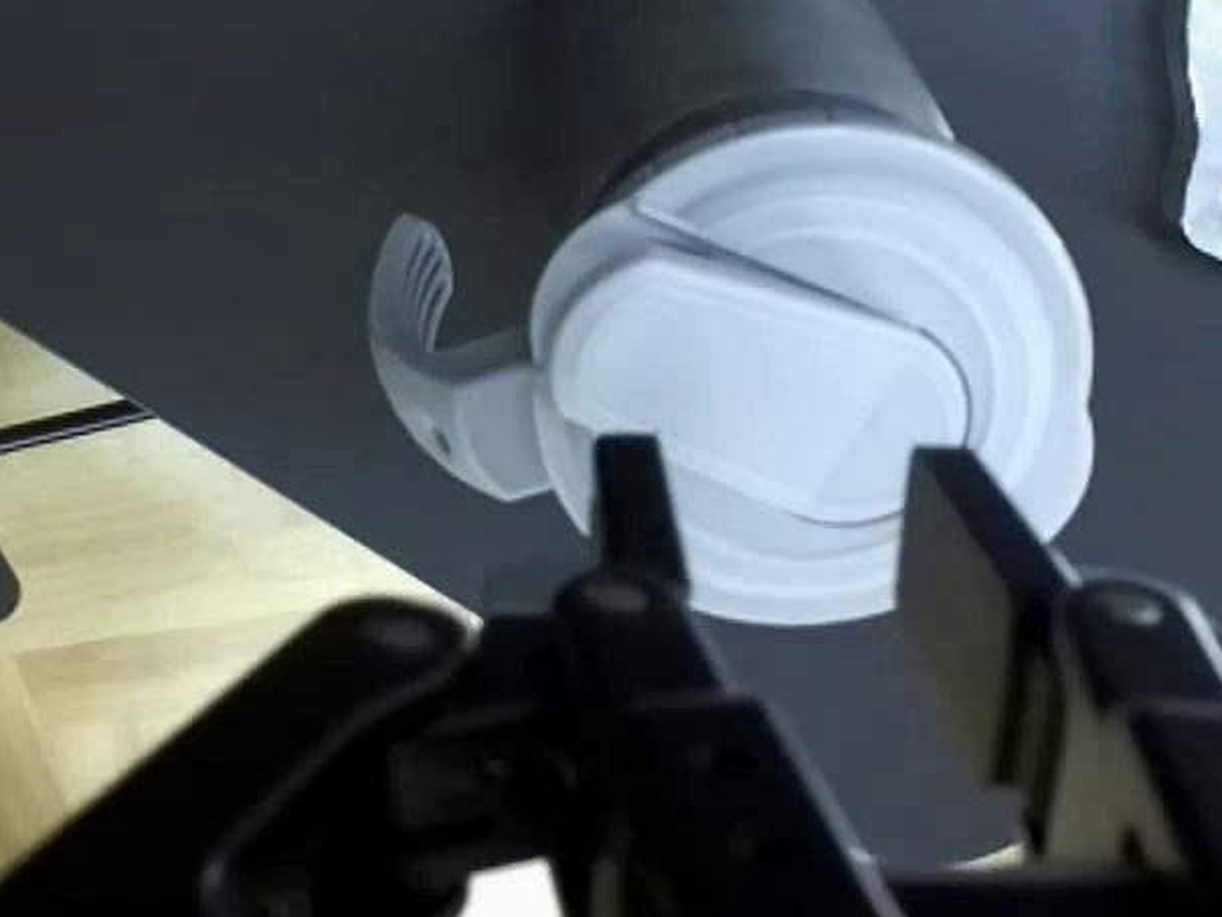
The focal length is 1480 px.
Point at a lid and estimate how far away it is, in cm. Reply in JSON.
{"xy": [808, 310], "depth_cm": 22.7}
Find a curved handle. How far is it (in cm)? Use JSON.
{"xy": [458, 391], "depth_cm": 25.1}
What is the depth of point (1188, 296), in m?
0.478
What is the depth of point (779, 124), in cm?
22.6
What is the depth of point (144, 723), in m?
1.505
